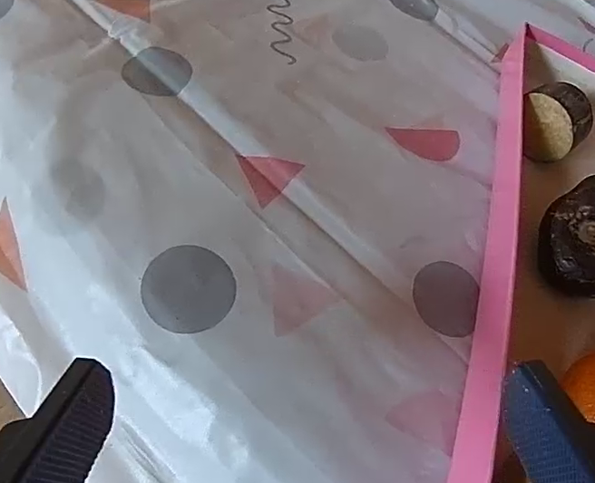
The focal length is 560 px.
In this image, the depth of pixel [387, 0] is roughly 30.4 cm.
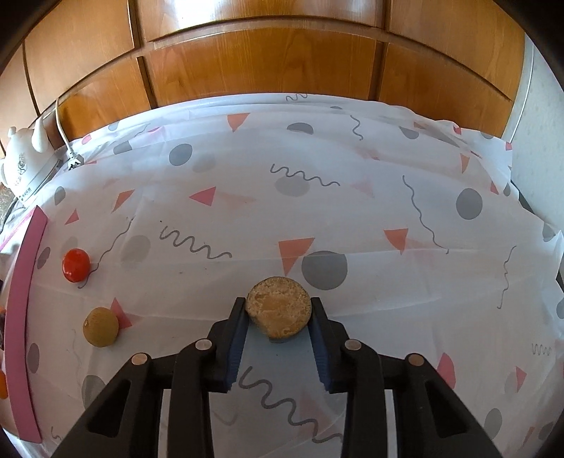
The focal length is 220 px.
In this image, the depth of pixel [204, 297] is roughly 12.9 cm.
